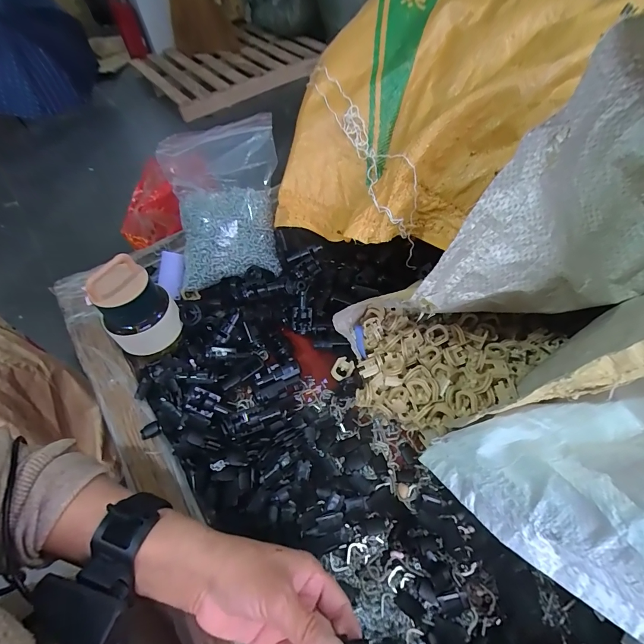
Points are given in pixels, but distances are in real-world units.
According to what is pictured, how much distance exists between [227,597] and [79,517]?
12.4cm

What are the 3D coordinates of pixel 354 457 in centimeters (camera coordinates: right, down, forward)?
(3.3, 13.5, 35.6)

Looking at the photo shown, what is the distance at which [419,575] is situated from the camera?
29.7 cm

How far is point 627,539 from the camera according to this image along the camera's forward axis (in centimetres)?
19.5

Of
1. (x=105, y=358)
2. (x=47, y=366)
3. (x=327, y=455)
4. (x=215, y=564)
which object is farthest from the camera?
(x=47, y=366)

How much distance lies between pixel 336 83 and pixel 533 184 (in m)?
0.288

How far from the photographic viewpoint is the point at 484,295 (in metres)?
0.302

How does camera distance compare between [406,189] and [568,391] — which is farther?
[406,189]

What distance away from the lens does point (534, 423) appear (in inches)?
10.88

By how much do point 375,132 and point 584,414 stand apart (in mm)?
361

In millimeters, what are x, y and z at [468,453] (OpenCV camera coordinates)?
(116, 104, 281)

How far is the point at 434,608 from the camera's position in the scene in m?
0.284

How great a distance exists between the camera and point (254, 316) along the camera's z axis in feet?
1.379

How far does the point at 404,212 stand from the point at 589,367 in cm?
23.7

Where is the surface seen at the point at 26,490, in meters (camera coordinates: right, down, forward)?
(-0.218, 0.124, 0.263)

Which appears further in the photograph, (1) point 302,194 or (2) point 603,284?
(1) point 302,194

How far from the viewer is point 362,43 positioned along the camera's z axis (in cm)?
42.1

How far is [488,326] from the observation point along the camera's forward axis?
16.16 inches

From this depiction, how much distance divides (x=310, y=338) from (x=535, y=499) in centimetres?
27.4

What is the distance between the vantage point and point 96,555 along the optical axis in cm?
24.9

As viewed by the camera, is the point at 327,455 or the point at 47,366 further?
the point at 47,366

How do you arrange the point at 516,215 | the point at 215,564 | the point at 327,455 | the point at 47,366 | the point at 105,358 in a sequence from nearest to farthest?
the point at 215,564, the point at 516,215, the point at 327,455, the point at 105,358, the point at 47,366

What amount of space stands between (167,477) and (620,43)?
490mm
